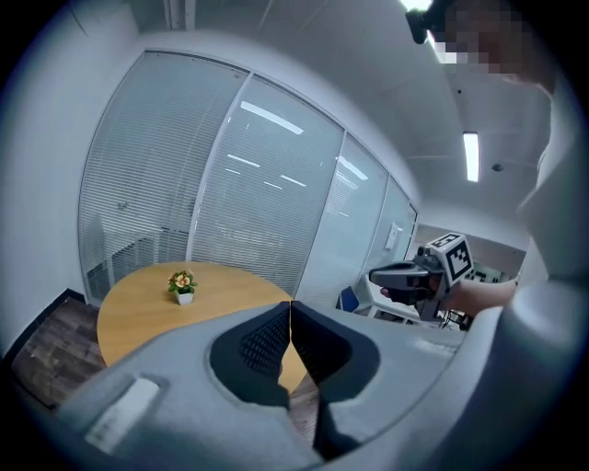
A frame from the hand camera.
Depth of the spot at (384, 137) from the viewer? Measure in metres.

About 1.74 metres.

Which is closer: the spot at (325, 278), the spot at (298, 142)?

The spot at (298, 142).

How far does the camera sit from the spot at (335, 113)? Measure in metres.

About 1.25 metres.

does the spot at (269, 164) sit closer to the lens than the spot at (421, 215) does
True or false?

True.

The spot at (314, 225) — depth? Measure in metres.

About 1.39 metres.

